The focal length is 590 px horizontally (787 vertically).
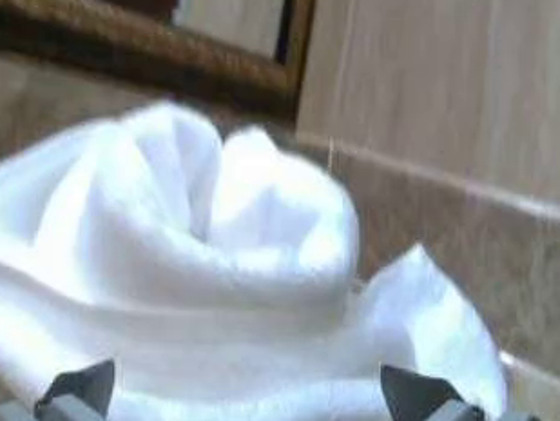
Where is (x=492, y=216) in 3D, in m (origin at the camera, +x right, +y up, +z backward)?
(0.218, -0.004, -0.636)

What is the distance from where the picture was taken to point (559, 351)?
0.586 m

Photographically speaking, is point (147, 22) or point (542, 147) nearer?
point (147, 22)

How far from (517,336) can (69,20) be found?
48.0 cm

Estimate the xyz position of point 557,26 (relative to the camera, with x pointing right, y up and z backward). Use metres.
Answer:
(0.277, 0.139, -0.617)

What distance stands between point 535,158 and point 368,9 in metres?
0.249

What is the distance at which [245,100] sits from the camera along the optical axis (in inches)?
25.32

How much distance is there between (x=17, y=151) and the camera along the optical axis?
465 millimetres

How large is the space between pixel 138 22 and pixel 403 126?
0.339m

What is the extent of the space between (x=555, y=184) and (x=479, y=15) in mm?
162

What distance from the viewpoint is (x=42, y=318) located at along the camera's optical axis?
0.251 metres

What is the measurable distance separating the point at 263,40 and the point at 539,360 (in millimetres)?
463

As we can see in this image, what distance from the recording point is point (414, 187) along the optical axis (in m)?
0.693

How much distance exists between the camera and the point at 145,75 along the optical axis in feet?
1.783

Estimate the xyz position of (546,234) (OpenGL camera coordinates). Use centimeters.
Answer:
(25.7, -1.7, -60.2)

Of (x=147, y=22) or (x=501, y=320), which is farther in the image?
(x=501, y=320)

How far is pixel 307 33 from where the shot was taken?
2.253 feet

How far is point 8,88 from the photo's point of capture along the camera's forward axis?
1.489ft

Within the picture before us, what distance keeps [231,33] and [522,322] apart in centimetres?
50.1

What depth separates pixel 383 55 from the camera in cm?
74.0

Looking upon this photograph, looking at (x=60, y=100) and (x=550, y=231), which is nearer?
(x=60, y=100)
